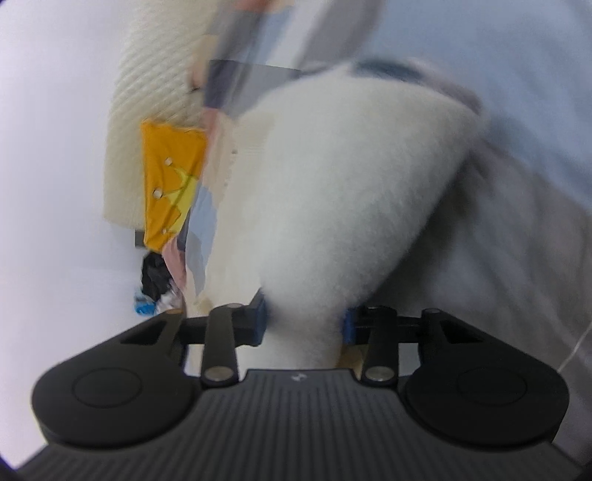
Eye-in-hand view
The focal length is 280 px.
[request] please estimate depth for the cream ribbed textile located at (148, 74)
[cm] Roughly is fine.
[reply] 88 centimetres
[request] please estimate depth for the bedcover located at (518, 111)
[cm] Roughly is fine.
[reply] 9 centimetres
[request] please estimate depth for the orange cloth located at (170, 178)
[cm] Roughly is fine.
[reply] 103 centimetres
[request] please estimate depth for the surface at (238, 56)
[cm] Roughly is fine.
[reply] 67 centimetres
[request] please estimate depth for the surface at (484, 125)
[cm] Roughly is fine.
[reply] 11 centimetres
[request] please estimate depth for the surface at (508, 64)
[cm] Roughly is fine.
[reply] 9 centimetres
